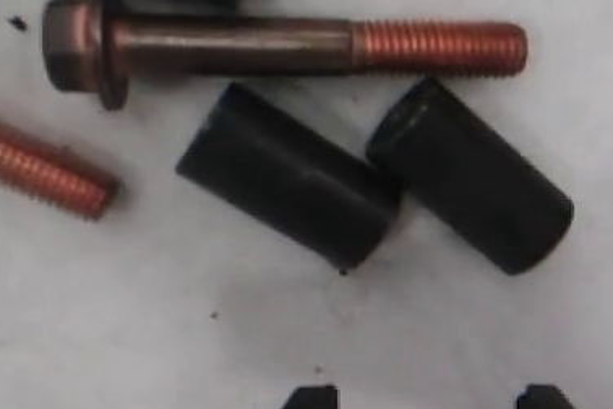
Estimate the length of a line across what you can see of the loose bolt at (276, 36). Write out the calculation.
Actual size: about 6.5 cm
Edges: (44, 56), (458, 21)
Size in the image = sqrt((458 - 44)^2 + (56 - 21)^2) = 415 px
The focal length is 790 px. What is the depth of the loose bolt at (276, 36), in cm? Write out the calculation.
Depth = focal length * actual size / size in the image = 790 * 6.5 / 415 = 12.4 cm
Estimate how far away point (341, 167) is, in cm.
13.3
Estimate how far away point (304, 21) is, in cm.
12.9
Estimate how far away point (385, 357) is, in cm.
16.2
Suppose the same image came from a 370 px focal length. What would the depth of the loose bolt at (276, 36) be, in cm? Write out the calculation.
Depth = focal length * actual size / size in the image = 370 * 6.5 / 415 = 5.8 cm
